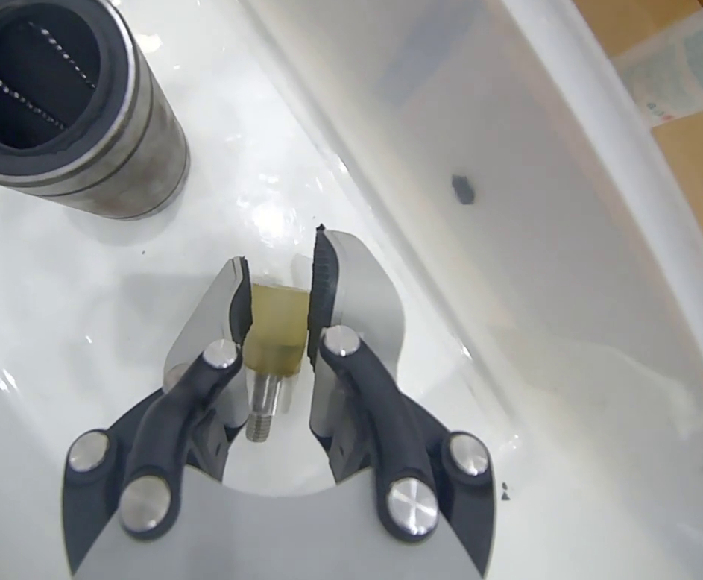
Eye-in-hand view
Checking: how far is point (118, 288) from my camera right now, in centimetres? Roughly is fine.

13

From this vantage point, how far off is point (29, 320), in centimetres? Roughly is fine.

13

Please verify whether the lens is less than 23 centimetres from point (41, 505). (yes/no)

yes

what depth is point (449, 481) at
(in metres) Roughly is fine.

0.07

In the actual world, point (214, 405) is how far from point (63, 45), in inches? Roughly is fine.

4

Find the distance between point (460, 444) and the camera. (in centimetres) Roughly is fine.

8

